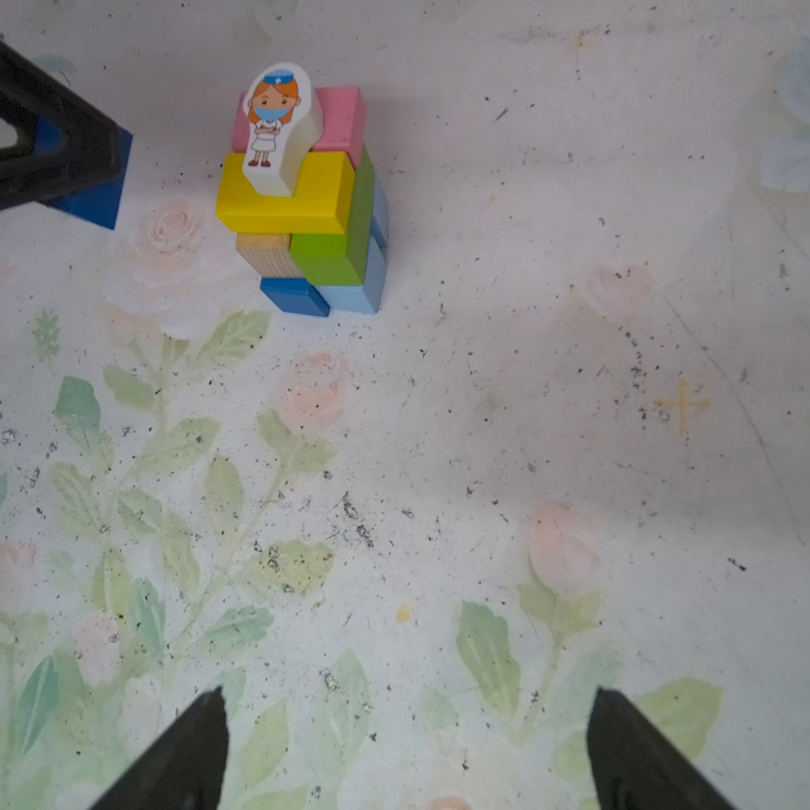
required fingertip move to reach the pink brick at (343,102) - left by 0.027 meters, up by 0.120 meters, forward by 0.199 meters
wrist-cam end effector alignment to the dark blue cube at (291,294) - left by 0.062 meters, up by 0.038 meters
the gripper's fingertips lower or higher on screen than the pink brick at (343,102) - lower
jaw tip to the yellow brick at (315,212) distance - 0.193 meters
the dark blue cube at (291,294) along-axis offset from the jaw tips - 0.210 meters
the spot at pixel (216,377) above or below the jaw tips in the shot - above
